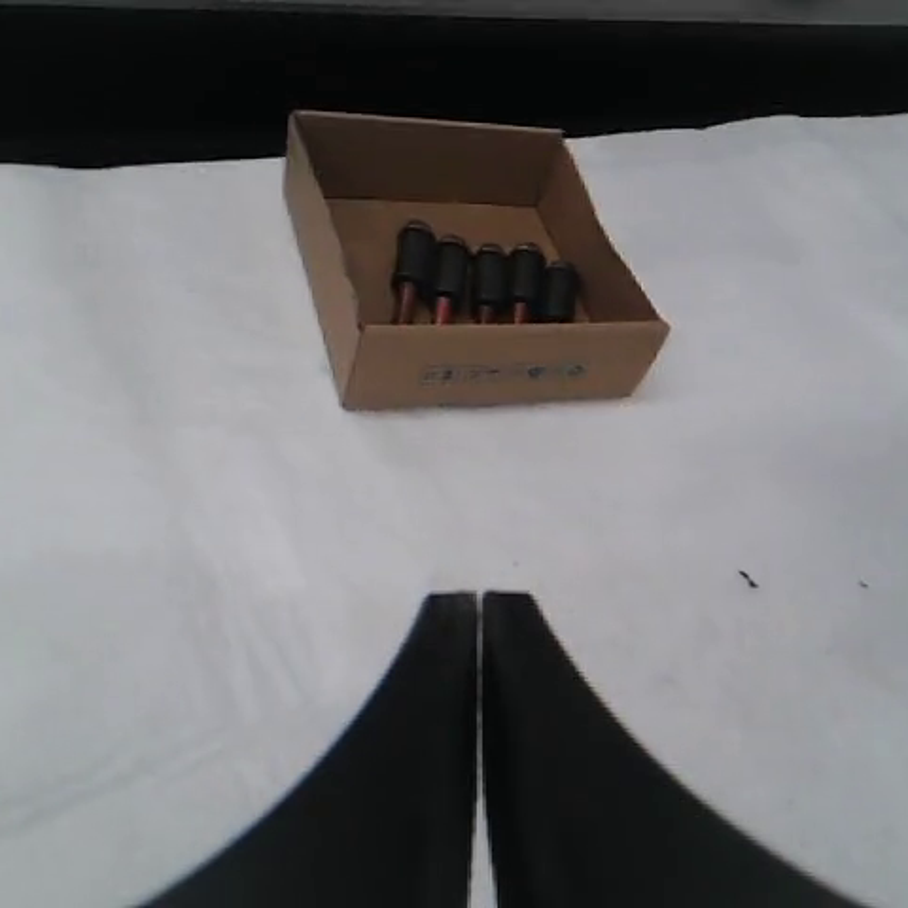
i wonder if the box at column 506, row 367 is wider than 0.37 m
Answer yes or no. No
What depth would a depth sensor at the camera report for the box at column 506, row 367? 0.418 m
